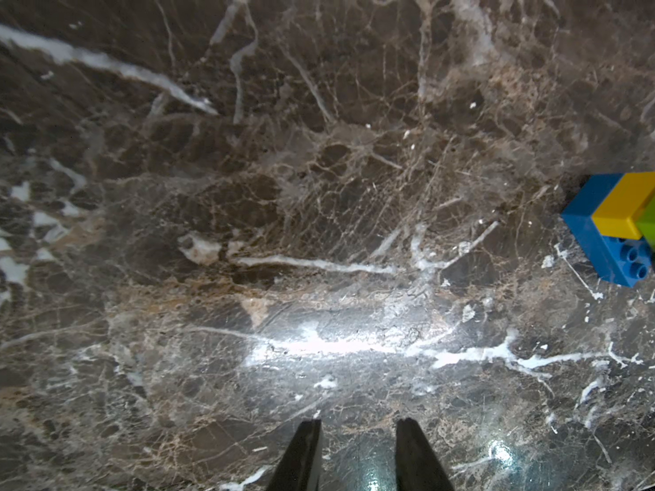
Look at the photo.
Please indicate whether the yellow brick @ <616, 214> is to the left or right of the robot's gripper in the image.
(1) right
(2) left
1
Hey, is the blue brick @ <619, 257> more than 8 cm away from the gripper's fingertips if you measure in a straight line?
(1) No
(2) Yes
2
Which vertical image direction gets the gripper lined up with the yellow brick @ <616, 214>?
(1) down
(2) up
2
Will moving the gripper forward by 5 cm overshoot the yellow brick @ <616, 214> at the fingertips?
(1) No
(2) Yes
1
